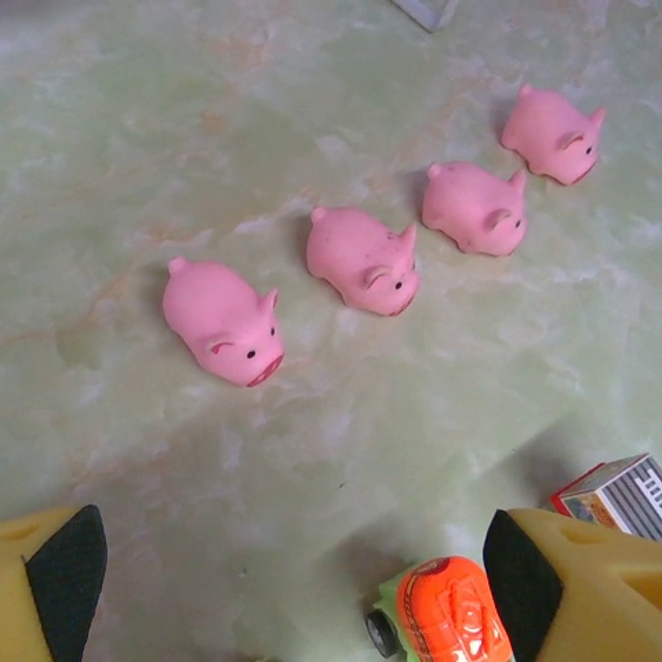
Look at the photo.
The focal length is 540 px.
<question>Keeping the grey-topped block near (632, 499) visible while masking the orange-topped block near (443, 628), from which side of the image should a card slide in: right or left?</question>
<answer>left</answer>
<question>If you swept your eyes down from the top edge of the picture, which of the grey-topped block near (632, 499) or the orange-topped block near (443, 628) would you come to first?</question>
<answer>the grey-topped block</answer>
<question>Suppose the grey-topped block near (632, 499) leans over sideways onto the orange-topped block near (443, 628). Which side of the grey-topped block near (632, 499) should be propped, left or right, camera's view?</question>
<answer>left</answer>
